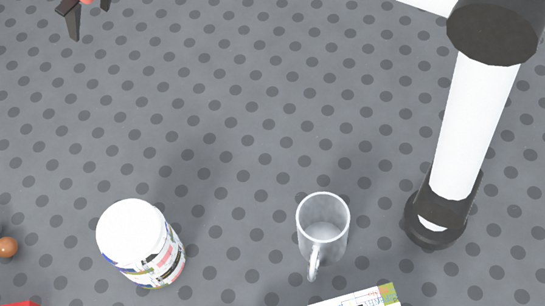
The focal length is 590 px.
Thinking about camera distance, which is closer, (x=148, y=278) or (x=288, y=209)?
(x=148, y=278)

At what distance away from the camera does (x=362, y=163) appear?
2.930 ft

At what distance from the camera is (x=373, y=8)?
102.0cm

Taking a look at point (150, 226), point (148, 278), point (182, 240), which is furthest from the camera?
point (182, 240)

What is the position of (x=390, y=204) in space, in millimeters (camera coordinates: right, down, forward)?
(172, 76, 861)

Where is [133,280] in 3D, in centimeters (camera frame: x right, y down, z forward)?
(-18.8, 17.3, 79.6)

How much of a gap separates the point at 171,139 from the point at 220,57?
170 mm

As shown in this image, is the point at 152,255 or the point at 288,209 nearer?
the point at 152,255

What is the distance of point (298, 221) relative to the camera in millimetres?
768

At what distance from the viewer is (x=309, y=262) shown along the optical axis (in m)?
0.737

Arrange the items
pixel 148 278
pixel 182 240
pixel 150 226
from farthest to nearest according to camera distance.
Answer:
1. pixel 182 240
2. pixel 148 278
3. pixel 150 226

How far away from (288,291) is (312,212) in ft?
0.378

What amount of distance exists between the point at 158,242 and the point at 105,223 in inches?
2.78

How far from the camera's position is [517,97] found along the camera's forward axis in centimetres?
92.3

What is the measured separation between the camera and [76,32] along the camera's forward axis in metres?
0.792

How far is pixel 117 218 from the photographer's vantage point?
0.731m

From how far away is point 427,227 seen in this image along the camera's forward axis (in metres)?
0.804

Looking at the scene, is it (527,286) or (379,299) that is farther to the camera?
(527,286)

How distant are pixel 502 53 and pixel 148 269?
1.652 ft

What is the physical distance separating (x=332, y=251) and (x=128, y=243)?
10.23 inches

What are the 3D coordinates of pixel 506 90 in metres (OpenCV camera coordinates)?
(0.201, -0.054, 0.504)

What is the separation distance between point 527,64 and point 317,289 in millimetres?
501

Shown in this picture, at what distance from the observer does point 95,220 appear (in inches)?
34.76
